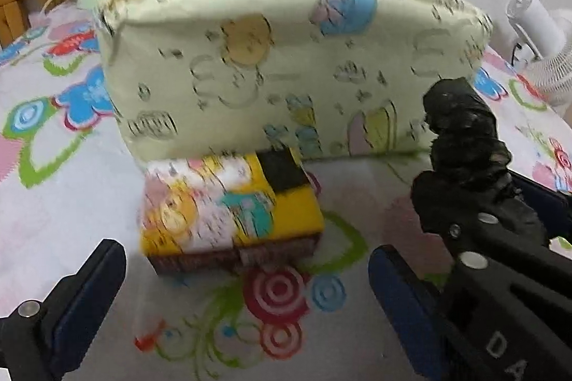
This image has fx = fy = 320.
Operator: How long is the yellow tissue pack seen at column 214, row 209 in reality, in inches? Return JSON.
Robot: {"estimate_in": 2.9}
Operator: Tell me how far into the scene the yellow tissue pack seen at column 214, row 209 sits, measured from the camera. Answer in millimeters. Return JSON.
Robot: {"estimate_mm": 127}
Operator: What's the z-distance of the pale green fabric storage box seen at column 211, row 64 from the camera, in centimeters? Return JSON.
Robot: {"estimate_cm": 12.1}
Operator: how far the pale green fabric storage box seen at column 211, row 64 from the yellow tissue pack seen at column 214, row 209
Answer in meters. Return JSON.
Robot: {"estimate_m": 0.058}
